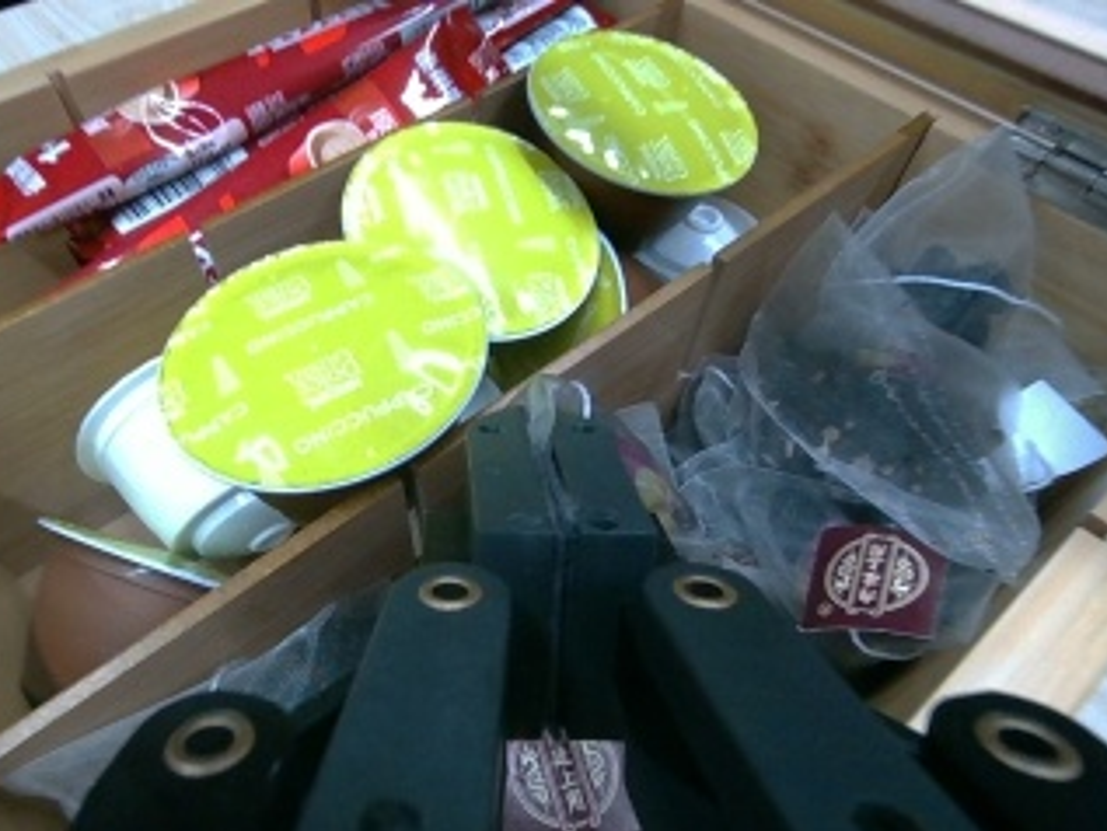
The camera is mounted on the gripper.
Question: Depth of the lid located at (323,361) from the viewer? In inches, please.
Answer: ~4.6 inches

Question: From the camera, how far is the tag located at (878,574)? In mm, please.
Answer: ~118 millimetres

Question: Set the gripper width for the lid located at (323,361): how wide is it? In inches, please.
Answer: ~2.0 inches

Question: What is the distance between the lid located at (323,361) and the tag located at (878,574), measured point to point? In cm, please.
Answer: ~9.3 centimetres

